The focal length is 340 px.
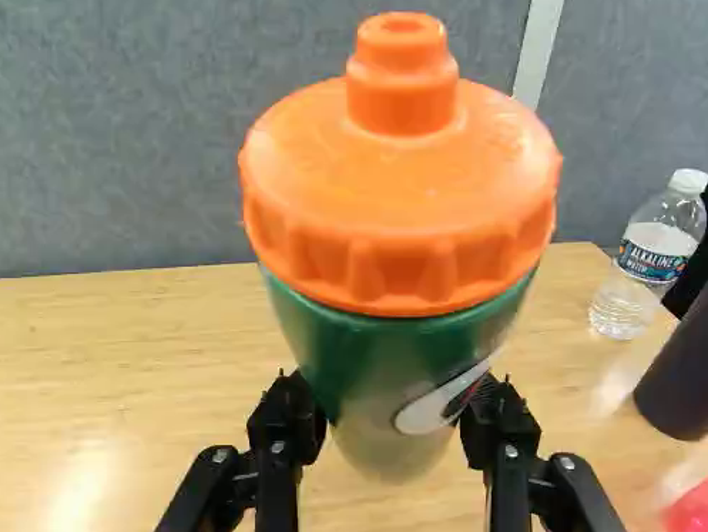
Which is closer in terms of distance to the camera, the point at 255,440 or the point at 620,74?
the point at 255,440

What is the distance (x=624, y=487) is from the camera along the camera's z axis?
24.6 cm

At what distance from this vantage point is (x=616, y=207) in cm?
56.3

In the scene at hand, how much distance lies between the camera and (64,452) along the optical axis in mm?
314

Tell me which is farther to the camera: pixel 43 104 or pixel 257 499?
pixel 43 104

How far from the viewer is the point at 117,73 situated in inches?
17.11

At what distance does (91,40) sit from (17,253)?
330 millimetres

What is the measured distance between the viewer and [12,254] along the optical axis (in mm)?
546

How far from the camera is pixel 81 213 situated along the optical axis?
521mm

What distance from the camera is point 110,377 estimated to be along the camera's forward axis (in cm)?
38.2

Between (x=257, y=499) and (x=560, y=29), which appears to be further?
(x=560, y=29)

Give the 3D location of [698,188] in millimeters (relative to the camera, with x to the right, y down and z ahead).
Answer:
(313, -71, 282)

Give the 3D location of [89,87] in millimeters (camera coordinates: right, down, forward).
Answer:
(-298, -199, 440)

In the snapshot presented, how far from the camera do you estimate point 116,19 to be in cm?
40.7

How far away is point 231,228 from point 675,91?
67.9cm

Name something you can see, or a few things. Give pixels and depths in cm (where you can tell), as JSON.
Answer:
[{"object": "worktop", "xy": [67, 404], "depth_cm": 35.7}, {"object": "green bottle", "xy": [352, 353]}]

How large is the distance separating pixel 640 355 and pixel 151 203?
2.176 feet

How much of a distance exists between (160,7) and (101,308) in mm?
356
